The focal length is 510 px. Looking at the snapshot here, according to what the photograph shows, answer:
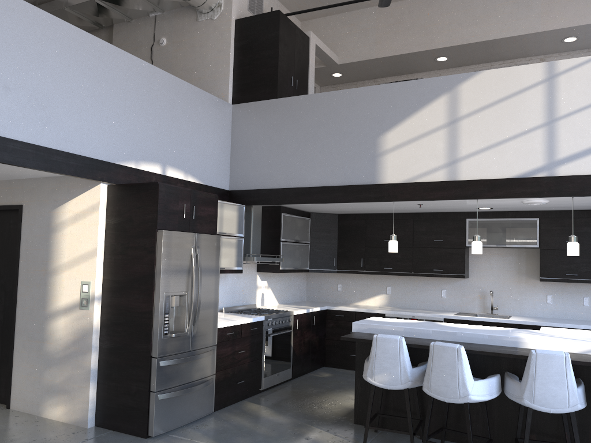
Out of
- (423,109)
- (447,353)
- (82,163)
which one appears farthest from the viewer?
(423,109)

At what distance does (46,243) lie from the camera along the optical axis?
4.95 m

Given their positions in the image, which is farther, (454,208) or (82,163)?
(454,208)

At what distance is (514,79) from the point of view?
4.98 meters

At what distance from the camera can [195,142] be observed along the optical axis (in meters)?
5.85

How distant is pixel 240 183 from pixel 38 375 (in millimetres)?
3030

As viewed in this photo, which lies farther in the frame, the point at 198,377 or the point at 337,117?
the point at 337,117

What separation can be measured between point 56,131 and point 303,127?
9.06ft

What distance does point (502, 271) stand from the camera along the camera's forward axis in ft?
23.2

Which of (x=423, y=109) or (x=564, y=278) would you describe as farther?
(x=564, y=278)

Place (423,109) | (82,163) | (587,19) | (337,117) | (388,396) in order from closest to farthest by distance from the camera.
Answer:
(82,163), (388,396), (423,109), (337,117), (587,19)

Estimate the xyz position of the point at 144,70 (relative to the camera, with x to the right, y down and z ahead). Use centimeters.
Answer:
(-152, -160, 514)

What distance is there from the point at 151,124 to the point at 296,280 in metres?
3.77

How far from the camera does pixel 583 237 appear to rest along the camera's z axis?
6357 millimetres

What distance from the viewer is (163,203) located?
4.49m

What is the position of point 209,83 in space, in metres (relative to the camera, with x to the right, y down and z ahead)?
(-1.12, -1.90, 6.67)

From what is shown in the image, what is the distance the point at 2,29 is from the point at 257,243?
11.8 feet

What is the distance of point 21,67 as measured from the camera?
396cm

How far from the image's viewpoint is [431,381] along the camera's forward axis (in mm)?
3944

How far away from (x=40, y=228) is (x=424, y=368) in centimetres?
384

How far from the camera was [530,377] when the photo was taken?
12.2 feet

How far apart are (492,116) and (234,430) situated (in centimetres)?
387

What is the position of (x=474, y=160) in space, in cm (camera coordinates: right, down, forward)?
(179, -69, 510)
